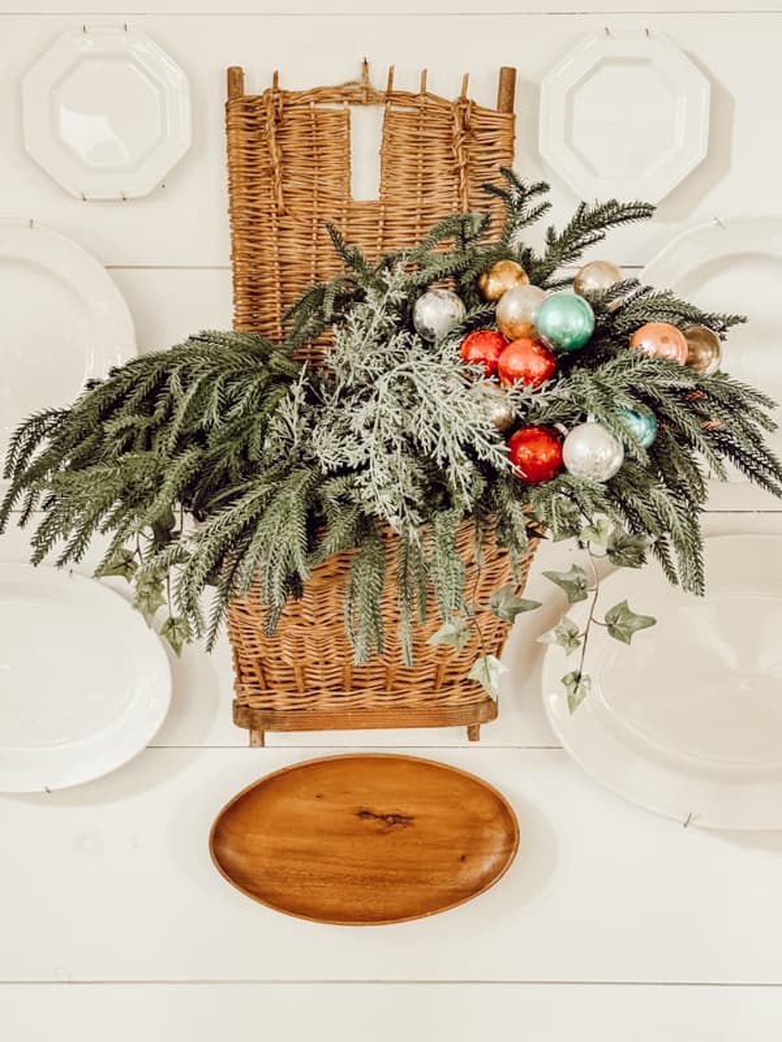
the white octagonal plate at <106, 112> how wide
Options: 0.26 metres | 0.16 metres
0.16 metres

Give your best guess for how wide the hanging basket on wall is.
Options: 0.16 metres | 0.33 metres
0.33 metres

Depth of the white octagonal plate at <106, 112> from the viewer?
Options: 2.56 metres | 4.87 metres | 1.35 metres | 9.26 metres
1.35 metres

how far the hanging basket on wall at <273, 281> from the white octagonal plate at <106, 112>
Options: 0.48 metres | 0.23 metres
0.23 metres

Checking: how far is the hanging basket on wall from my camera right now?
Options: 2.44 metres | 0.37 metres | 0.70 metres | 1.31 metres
1.31 metres

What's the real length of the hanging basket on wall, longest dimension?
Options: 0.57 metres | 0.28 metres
0.57 metres

